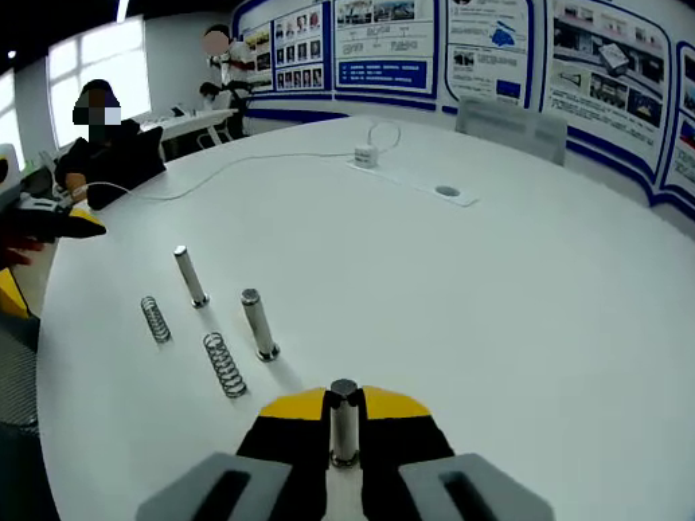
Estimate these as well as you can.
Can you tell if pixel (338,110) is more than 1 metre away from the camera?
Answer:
yes
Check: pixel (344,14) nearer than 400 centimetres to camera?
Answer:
yes
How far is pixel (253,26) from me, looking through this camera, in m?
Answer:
approximately 2.89 metres
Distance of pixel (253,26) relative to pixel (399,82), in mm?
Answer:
approximately 2734 millimetres
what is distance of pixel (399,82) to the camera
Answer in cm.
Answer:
approximately 206 centimetres
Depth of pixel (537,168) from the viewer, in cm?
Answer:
approximately 61 centimetres
